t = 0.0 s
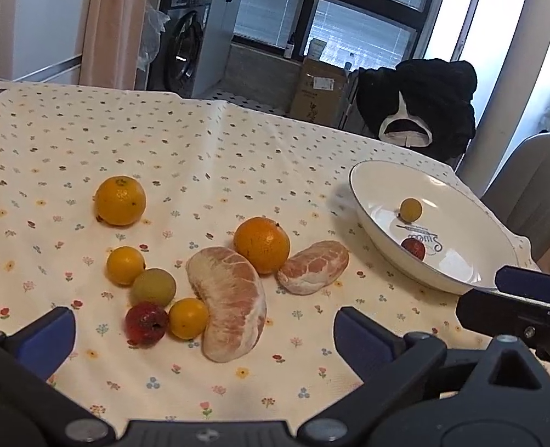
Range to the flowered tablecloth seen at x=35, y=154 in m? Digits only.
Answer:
0.334
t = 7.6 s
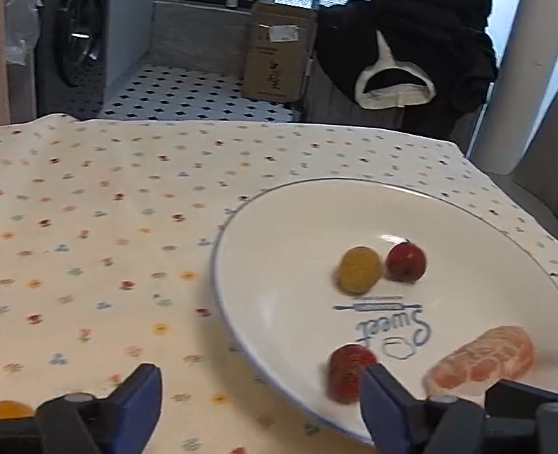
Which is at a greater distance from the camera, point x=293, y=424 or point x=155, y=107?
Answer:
point x=155, y=107
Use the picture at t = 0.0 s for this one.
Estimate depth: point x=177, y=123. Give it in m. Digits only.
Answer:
0.473
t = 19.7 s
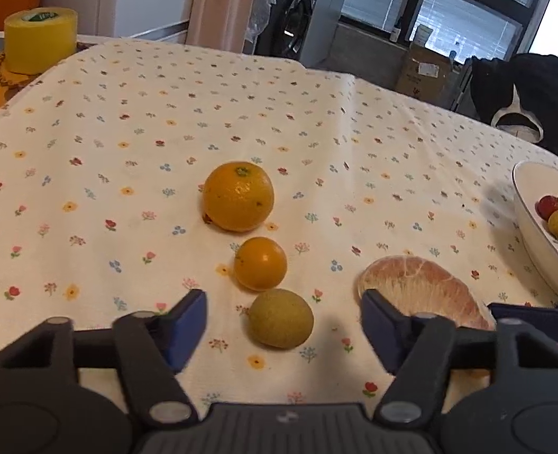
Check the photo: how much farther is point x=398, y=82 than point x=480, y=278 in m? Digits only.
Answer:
2.077
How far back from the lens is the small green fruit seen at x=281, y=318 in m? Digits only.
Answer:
0.160
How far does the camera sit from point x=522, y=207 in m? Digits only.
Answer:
0.251
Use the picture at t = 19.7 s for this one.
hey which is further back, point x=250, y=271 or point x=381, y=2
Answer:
point x=381, y=2
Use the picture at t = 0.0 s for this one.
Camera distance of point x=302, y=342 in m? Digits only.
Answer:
0.265
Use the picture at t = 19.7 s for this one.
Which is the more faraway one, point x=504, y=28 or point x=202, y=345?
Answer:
point x=504, y=28
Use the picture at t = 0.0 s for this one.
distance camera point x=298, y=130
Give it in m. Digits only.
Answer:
0.571
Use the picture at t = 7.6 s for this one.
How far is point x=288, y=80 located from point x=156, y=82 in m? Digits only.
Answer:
0.653
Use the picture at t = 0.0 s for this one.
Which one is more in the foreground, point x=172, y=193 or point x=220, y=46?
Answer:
point x=172, y=193
